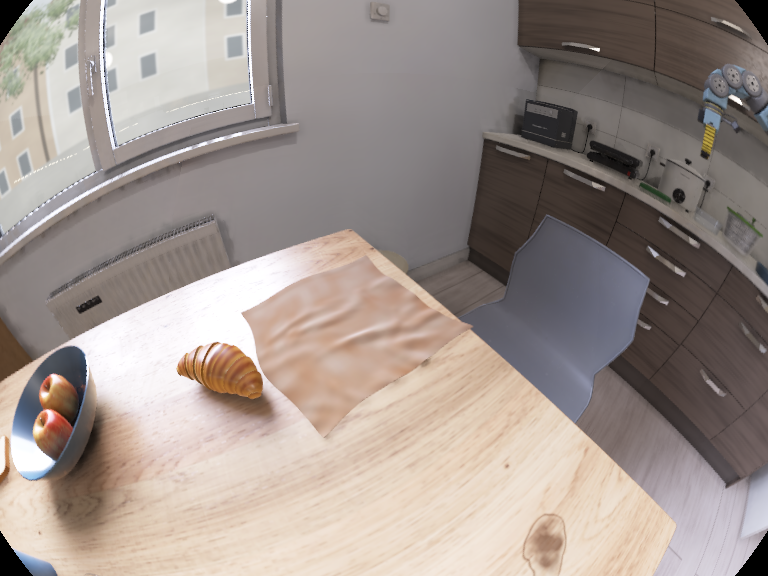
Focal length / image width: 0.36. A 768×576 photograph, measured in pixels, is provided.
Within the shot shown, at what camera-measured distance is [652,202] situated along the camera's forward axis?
2.272 feet

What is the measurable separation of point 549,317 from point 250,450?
2.606 ft

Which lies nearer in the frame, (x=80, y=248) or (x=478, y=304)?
(x=80, y=248)

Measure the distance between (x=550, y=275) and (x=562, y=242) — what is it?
104 millimetres

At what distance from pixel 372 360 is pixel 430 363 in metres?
0.077

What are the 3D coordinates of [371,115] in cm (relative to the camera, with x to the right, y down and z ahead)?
(-5.0, -69.7, 95.5)

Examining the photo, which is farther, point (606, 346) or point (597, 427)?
point (597, 427)

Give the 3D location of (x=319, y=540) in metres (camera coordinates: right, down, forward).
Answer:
(-0.061, 0.240, 0.177)

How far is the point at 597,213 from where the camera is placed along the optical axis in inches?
37.93

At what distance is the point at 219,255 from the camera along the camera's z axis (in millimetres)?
839

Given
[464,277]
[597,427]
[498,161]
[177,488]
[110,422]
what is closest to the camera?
[177,488]

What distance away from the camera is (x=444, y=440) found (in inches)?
10.44

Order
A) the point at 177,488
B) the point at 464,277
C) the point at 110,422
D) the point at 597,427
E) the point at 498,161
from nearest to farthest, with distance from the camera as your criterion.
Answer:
1. the point at 177,488
2. the point at 110,422
3. the point at 597,427
4. the point at 498,161
5. the point at 464,277

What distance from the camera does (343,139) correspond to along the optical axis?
0.958 m

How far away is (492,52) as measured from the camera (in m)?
1.017

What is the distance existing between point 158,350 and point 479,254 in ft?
5.907

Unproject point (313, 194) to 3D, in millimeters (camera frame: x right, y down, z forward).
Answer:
(-282, -373, 1026)

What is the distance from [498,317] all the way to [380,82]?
991mm

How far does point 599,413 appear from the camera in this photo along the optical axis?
92.9 centimetres

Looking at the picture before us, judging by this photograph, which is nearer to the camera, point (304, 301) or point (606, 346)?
point (304, 301)

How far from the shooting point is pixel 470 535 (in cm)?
17.9

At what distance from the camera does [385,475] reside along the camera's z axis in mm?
235

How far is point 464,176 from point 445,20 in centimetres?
88.3
